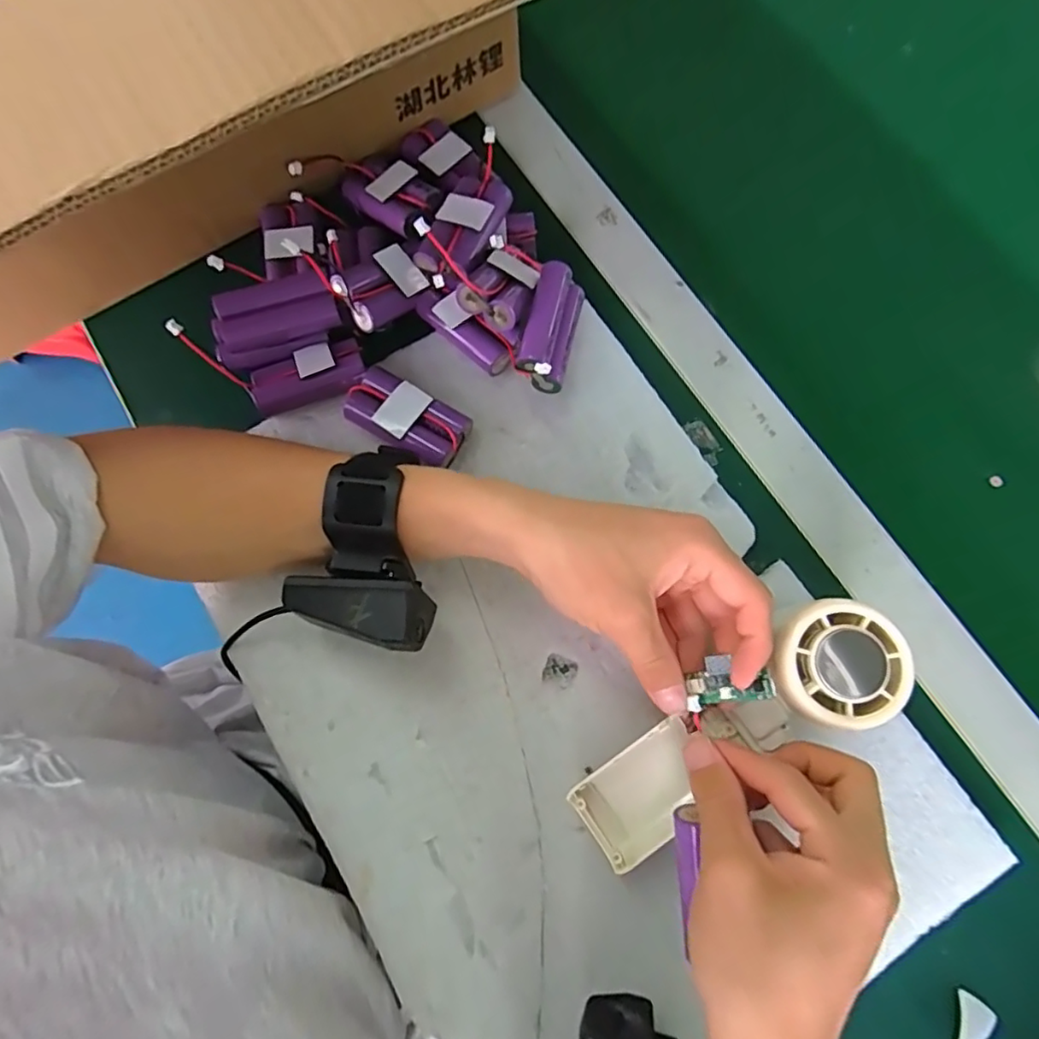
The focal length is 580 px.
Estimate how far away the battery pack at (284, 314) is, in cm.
34.3
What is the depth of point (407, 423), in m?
0.32
